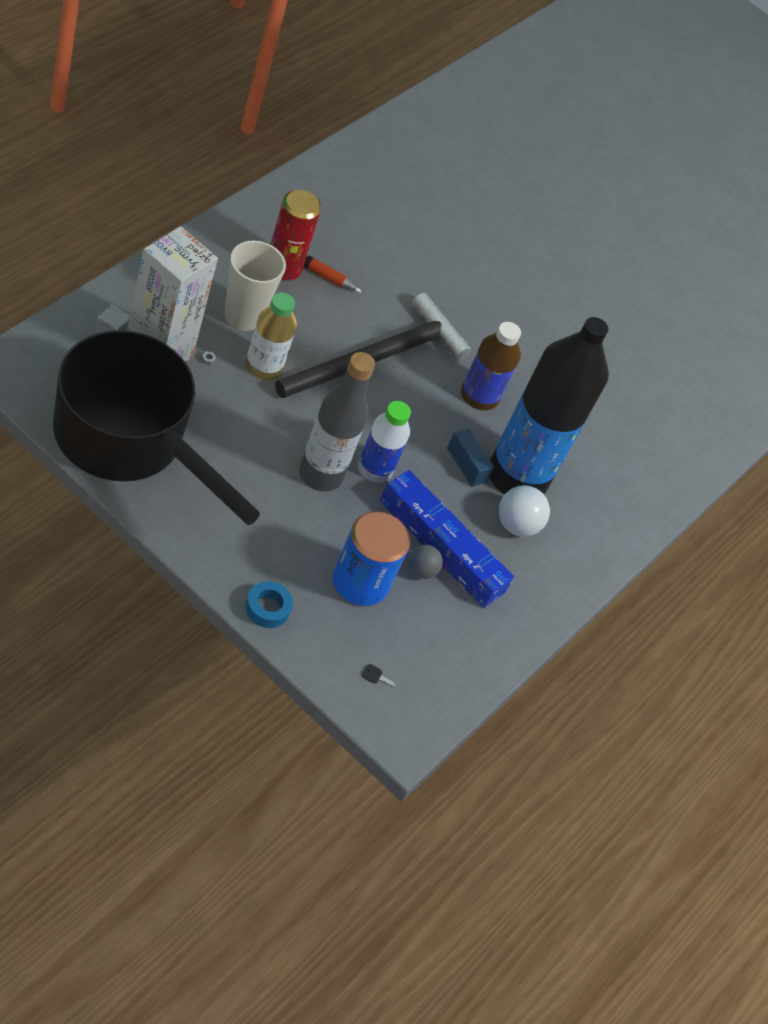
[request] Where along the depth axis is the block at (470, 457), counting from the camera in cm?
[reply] 237 centimeters
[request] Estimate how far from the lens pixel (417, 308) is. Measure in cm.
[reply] 253 centimeters
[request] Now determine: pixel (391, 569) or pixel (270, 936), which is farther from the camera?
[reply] pixel (270, 936)
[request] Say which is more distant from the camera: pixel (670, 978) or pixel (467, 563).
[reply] pixel (670, 978)
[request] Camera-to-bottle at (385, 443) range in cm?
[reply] 229 centimeters
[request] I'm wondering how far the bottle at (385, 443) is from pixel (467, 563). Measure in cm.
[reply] 19 centimeters
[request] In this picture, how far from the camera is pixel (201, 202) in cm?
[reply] 347 centimeters
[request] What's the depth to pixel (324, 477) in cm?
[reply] 230 centimeters
